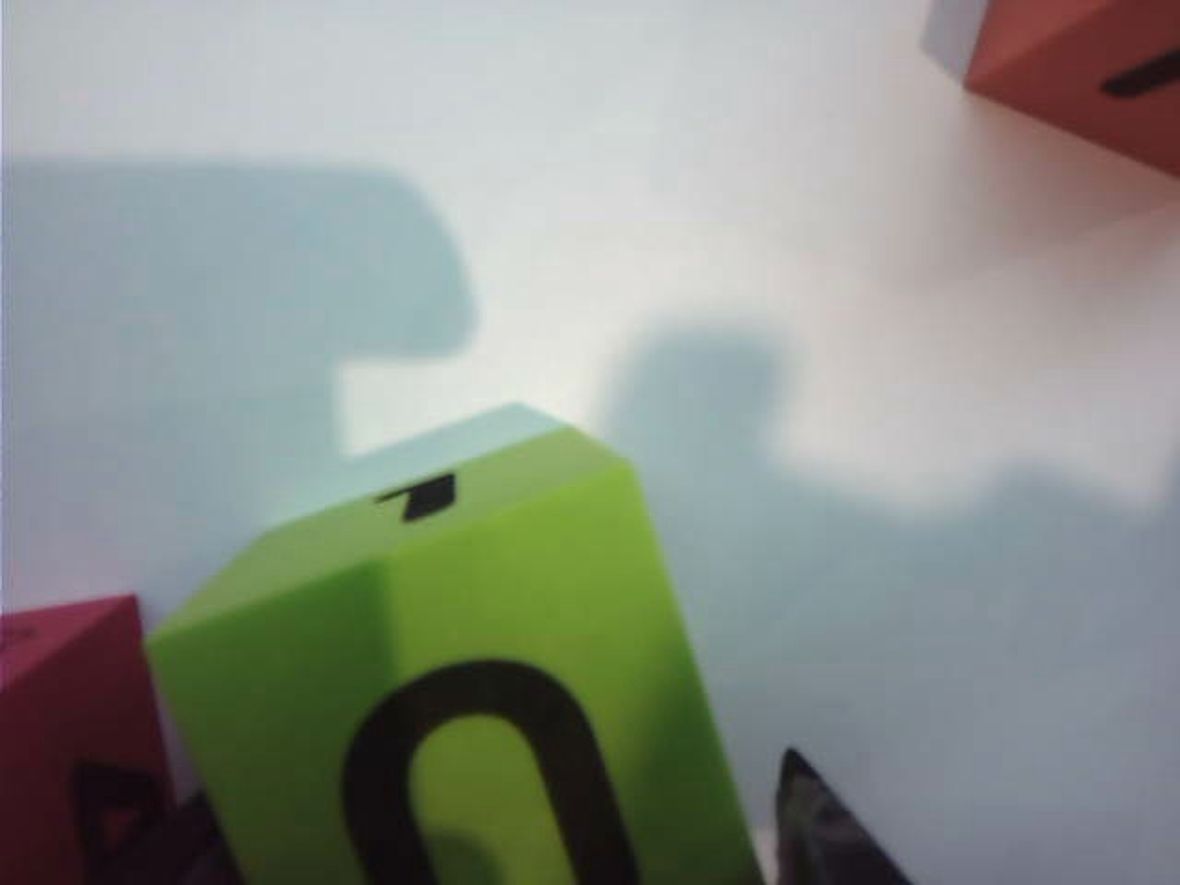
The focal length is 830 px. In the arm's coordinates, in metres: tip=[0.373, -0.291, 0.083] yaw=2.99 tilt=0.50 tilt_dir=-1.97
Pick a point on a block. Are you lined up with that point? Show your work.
Block: pixel (436, 683)
Going straight down, the gripper lands at: (523, 779)
Error right in the image ≈ -0.009 m
Error up in the image ≈ 0.014 m
Image right, in the arm's axes = (cos(yaw), sin(yaw)) = (cos(2.99), sin(2.99)) = (-0.989, 0.151)
Image up, in the arm's axes = (-sin(yaw), cos(yaw)) = (-0.151, -0.989)
Move = error right × image right + error up × image up = -0.009 × (-0.989, 0.151) + 0.014 × (-0.151, -0.989) = (0.007, -0.015) m
Goal = tip + move = (0.373, -0.291) + (0.007, -0.015) = (0.380, -0.306) m
Distance to move = √(0.007² + (-0.015)²) = 0.017 m
Lined up (within 0.02 m)? 0.017 < 0.02, so yes
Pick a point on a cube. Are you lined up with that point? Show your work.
Cube: pixel (1088, 65)
Going straight down, the gripper lands at: (523, 779)
Error right in the image ≈ 0.080 m
Error up in the image ≈ 0.095 m
Image right, in the arm's axes = (cos(yaw), sin(yaw)) = (cos(2.99), sin(2.99)) = (-0.989, 0.151)
Image up, in the arm's axes = (-sin(yaw), cos(yaw)) = (-0.151, -0.989)
Move = error right × image right + error up × image up = 0.080 × (-0.989, 0.151) + 0.095 × (-0.151, -0.989) = (-0.093, -0.082) m
Goal = tip + move = (0.373, -0.291) + (-0.093, -0.082) = (0.280, -0.373) m
Distance to move = √((-0.093)² + (-0.082)²) = 0.124 m
Lined up (within 0.02 m)? 0.124 ≥ 0.02, so no
